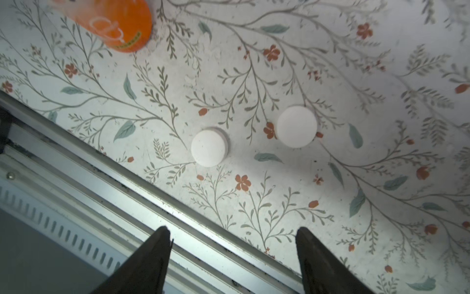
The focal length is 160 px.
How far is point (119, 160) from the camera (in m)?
0.200
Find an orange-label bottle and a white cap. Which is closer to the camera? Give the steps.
Orange-label bottle: at (118, 20), depth: about 14.7 cm
White cap: at (209, 145), depth: about 17.6 cm
Compare the depths: 14.7 < 17.6
Closer: orange-label bottle
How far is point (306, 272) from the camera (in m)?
0.081
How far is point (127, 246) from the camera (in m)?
0.209
